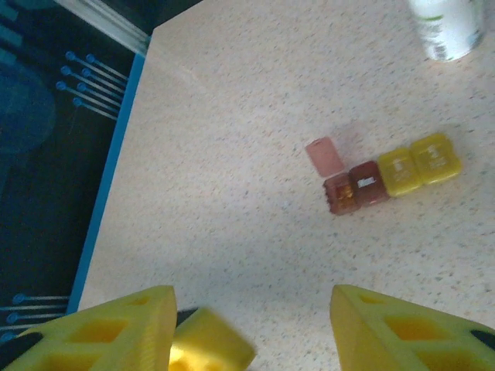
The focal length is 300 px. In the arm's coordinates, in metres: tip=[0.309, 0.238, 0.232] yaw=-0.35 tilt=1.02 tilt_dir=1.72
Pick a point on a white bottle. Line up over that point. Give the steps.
White bottle: at (451, 25)
Where the gripper would land: (414, 305)
Error right in the image ~ 0.080 m
Error up in the image ~ 0.210 m
Image right, in the arm's axes = (cos(yaw), sin(yaw)) = (cos(-0.35), sin(-0.35)) = (0.939, -0.343)
Image up, in the arm's axes = (-sin(yaw), cos(yaw)) = (0.343, 0.939)
Move = error right * image right + error up * image up = 0.080 * (0.939, -0.343) + 0.210 * (0.343, 0.939) = (0.147, 0.170) m
New position = tip + move = (0.309, 0.238) + (0.147, 0.170) = (0.456, 0.408) m
Distance to move = sqrt(0.147**2 + 0.170**2) = 0.225 m
Lined up before moving (within 0.02 m)? 0.225 >= 0.02, so no
